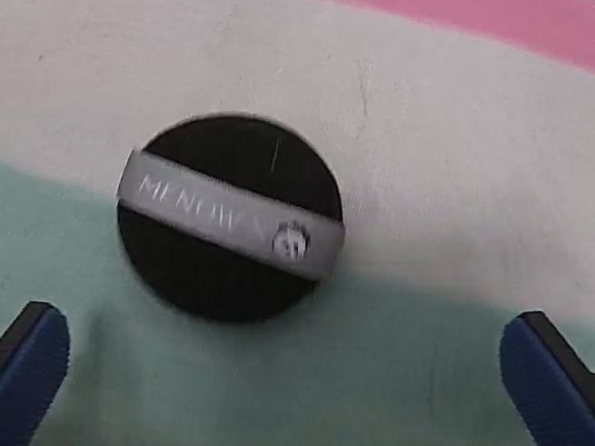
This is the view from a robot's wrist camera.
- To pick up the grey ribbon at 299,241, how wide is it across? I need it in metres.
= 0.014
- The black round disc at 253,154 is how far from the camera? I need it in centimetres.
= 13.2
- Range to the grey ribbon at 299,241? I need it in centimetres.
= 12.2
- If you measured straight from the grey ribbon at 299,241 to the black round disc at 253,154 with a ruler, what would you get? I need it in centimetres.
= 2.4
